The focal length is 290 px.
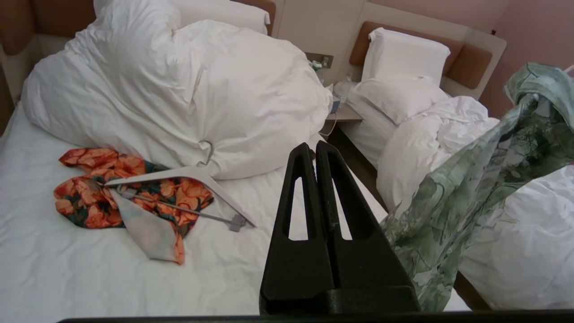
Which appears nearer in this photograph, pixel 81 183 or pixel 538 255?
pixel 81 183

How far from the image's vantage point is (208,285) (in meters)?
0.699

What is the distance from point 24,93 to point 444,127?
5.865 feet

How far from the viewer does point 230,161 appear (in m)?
0.935

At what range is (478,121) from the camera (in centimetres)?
167.1

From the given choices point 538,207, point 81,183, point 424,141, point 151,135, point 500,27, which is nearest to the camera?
point 81,183

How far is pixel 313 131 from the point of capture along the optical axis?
46.15 inches

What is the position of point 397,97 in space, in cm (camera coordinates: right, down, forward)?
(64.9, -40.9, 169.0)

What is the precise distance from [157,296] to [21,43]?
1.111 m

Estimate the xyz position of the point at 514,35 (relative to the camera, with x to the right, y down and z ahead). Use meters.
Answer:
(1.827, -1.060, 2.297)

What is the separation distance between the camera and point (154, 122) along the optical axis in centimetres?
88.4

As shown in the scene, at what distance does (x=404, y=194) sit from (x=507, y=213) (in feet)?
1.355

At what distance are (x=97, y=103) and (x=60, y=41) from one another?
2.150 ft

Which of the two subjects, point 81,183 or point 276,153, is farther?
point 276,153

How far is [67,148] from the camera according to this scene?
3.005 feet

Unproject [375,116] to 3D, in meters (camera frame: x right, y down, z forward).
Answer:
(0.544, -0.308, 1.780)

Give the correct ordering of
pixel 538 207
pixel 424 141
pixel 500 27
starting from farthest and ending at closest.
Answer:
pixel 500 27
pixel 424 141
pixel 538 207

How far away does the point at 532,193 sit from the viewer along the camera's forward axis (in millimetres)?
1110

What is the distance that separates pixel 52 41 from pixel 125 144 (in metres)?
0.788

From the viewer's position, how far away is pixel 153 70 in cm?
83.1

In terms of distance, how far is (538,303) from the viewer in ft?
3.291

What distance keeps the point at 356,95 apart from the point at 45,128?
1606 millimetres

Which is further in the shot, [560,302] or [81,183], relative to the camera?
[560,302]
